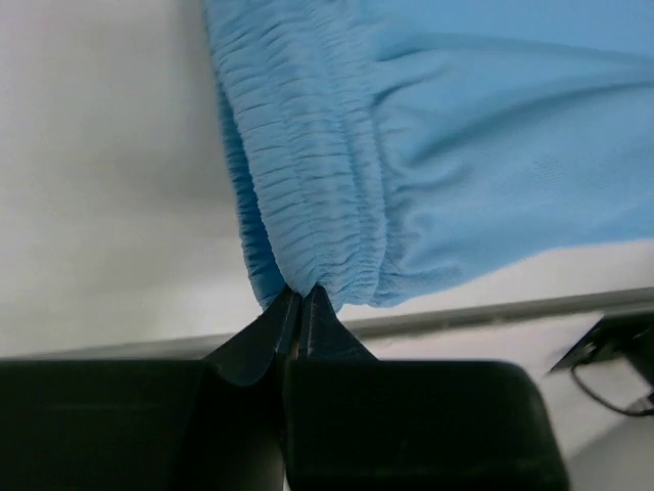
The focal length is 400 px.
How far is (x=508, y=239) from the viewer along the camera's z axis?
0.870ft

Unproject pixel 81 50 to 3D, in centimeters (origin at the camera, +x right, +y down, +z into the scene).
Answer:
(-9.5, -7.9, 15.8)

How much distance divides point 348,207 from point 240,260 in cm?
11.0

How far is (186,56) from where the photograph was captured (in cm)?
16.9

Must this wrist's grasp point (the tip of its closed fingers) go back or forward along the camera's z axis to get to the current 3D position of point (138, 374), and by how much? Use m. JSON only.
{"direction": "back", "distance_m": 0.116}

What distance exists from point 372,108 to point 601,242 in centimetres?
25.1

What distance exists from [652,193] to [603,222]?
3.3cm

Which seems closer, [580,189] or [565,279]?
[580,189]

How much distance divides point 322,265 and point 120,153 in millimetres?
115

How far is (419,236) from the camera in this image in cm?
22.5

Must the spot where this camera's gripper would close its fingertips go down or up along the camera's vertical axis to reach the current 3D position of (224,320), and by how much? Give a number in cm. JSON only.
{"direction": "down", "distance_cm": 3.5}

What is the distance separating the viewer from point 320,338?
0.092m

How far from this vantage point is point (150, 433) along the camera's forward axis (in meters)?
0.031

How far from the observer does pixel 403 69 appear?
18.6 centimetres

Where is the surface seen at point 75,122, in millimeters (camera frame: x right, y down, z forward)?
(-107, -56, 175)

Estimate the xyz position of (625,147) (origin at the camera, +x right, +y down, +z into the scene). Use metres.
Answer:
(0.190, -0.063, 0.246)

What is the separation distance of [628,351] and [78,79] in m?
0.621

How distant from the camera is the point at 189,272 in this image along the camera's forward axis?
0.827ft

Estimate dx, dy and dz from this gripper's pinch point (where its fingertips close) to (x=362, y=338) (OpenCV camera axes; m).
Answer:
(0.043, 0.061, 0.204)

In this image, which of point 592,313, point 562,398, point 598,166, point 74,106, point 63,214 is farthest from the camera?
point 562,398

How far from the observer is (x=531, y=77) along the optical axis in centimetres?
20.9

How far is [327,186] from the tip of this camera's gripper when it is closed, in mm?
45

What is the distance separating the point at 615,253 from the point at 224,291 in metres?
0.356

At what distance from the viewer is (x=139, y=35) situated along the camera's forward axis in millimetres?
159

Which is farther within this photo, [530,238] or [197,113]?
[530,238]

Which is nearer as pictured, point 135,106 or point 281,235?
point 281,235

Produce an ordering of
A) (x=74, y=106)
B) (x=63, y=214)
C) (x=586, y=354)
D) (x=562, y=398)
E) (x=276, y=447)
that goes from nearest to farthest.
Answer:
(x=276, y=447) → (x=74, y=106) → (x=63, y=214) → (x=586, y=354) → (x=562, y=398)
